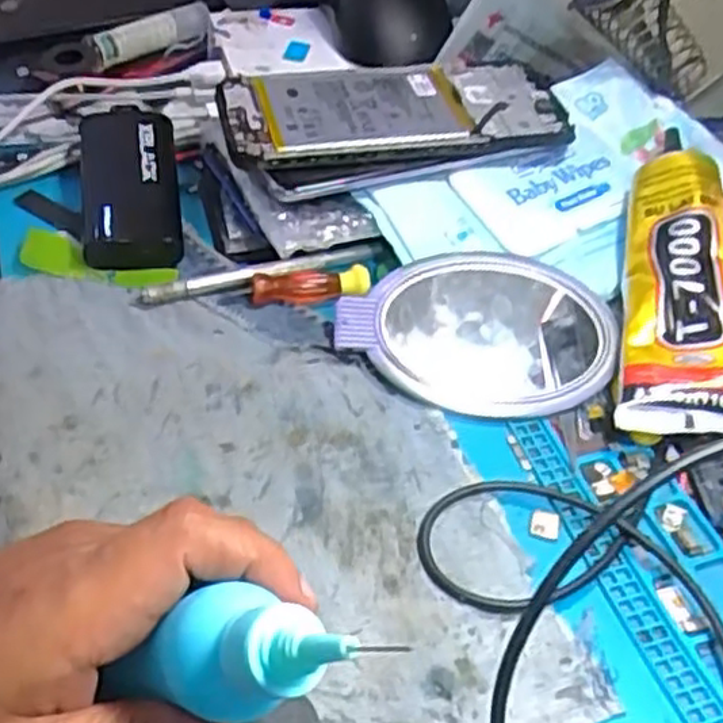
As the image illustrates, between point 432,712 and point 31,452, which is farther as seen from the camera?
point 31,452

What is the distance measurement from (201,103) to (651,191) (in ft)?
0.790

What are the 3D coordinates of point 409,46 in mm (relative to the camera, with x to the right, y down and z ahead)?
(24, -172, 493)

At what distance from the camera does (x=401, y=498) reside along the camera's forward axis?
13.27 inches

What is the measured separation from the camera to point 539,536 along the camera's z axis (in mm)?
334

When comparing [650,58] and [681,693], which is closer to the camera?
[681,693]

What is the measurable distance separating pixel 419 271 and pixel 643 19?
0.599 ft

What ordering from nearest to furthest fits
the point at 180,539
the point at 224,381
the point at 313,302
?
the point at 180,539, the point at 224,381, the point at 313,302

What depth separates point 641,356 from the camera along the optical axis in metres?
0.373

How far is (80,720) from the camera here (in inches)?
8.64

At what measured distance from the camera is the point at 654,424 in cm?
35.9

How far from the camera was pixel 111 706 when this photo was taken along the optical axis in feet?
0.740

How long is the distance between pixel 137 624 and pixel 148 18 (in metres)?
0.443

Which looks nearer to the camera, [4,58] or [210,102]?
[210,102]

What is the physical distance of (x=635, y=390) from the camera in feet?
1.188

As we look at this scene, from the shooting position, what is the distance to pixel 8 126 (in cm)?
47.3

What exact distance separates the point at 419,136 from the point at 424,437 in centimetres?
14.9

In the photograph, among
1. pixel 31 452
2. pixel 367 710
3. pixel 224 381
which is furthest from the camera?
pixel 224 381

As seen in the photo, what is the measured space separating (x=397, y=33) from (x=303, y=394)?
0.239 meters

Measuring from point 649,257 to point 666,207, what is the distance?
2.6cm

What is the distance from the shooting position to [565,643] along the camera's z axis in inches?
11.63

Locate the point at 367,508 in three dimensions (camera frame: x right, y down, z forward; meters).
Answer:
(0.002, 0.058, 0.332)

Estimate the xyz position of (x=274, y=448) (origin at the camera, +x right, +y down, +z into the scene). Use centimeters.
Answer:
(-3.6, 3.6, 34.5)
